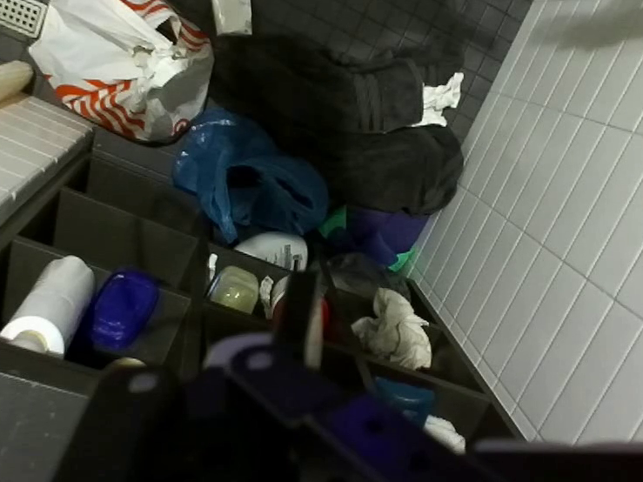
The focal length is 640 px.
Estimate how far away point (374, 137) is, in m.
1.525
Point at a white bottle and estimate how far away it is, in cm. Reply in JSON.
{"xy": [38, 331], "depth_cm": 66.2}
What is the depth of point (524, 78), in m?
1.478
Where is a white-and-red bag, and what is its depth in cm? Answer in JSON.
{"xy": [127, 75], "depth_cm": 121.8}
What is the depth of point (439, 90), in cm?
154.6
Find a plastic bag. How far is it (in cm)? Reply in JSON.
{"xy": [258, 188], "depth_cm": 131.7}
